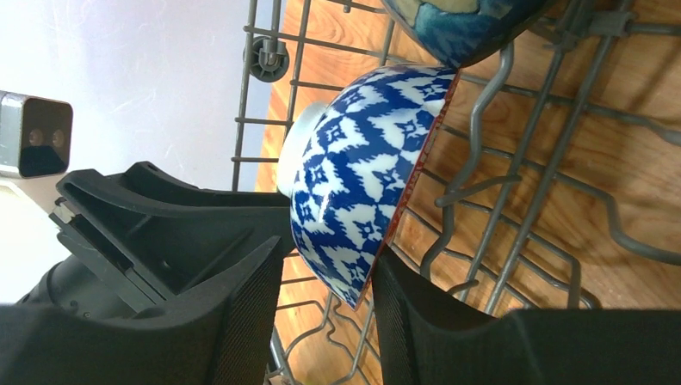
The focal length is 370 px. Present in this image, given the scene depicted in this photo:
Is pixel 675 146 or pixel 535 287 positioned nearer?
pixel 675 146

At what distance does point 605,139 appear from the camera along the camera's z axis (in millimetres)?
140

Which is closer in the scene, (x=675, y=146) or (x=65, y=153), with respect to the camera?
(x=675, y=146)

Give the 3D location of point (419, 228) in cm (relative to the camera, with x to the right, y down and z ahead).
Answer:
(5.0, 2.3, 23.6)

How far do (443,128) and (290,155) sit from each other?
0.339ft

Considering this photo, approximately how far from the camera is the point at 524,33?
6.59 inches

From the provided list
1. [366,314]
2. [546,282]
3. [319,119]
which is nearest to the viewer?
[319,119]

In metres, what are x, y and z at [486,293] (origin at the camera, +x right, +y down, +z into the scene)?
(0.075, 0.052, 0.190)

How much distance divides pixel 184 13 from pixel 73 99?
6.87 inches

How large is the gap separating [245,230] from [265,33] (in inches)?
5.05

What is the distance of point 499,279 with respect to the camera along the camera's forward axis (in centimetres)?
17.6

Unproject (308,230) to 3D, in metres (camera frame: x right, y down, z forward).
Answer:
(-0.011, 0.014, 0.134)

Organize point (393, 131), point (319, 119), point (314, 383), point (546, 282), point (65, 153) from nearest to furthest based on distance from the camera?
1. point (393, 131)
2. point (319, 119)
3. point (546, 282)
4. point (65, 153)
5. point (314, 383)

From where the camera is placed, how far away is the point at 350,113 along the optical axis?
0.129 metres

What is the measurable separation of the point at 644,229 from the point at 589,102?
51 millimetres

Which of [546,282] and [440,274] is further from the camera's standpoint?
[440,274]

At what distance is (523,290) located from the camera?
0.172m

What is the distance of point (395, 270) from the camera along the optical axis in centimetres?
10.5

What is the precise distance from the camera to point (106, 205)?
0.180 meters

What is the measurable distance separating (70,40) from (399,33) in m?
0.390

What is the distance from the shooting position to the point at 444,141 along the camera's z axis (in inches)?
8.40

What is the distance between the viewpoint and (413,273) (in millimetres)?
102

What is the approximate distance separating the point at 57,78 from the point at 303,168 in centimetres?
45.6
